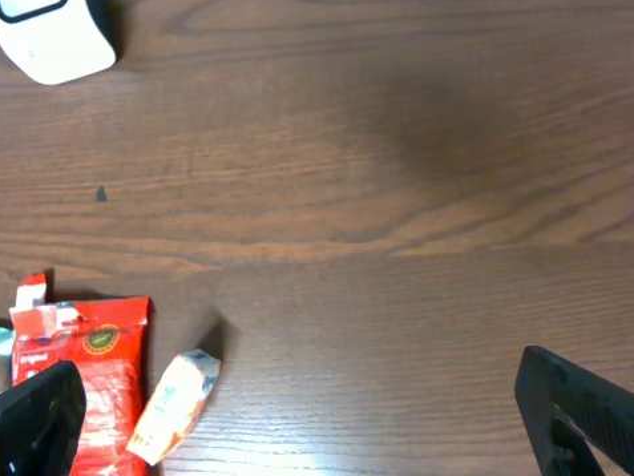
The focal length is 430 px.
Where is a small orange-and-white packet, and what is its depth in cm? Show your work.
Location: (182, 390)
Edge pixels: (153, 395), (196, 418)
Apparent size = sqrt((196 - 153)^2 + (418 - 395)^2) = 49 px
Real size: about 3.6 cm
Distance = focal length * real size / apparent size = 430 * 3.6 / 49 = 31.6 cm
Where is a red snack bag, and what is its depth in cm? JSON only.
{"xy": [83, 331], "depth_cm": 35.4}
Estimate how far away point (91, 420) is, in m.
0.328
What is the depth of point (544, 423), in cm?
8.6
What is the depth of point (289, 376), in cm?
34.2
